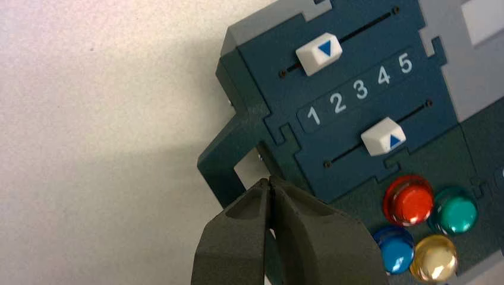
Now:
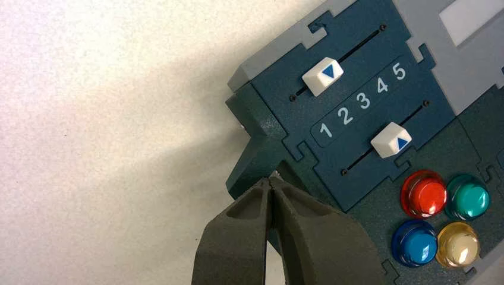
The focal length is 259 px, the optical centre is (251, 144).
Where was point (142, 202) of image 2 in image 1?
hidden
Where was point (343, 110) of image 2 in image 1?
moved
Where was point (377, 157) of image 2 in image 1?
moved
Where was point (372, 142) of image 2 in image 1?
moved
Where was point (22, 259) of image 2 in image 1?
[125, 97]
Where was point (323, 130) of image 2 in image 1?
moved
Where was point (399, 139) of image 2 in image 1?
moved
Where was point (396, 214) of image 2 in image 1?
moved
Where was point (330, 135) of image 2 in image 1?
moved
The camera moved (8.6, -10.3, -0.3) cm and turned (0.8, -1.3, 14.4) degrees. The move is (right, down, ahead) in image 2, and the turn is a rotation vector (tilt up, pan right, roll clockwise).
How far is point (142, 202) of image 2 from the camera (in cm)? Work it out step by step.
In image 1: hidden, so can't triangulate
Estimated depth: about 21.9 cm
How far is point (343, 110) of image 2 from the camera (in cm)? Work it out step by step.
In image 1: it moved, so can't triangulate
Estimated depth: about 14.6 cm
